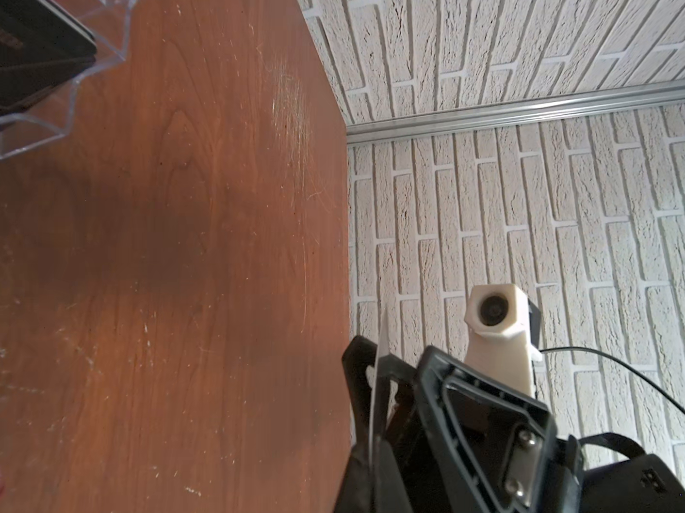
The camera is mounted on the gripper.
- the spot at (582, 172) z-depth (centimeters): 64.6
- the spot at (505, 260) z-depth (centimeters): 64.9
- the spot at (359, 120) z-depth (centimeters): 75.8
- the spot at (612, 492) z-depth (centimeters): 16.4
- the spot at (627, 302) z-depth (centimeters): 57.3
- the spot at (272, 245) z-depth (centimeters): 34.9
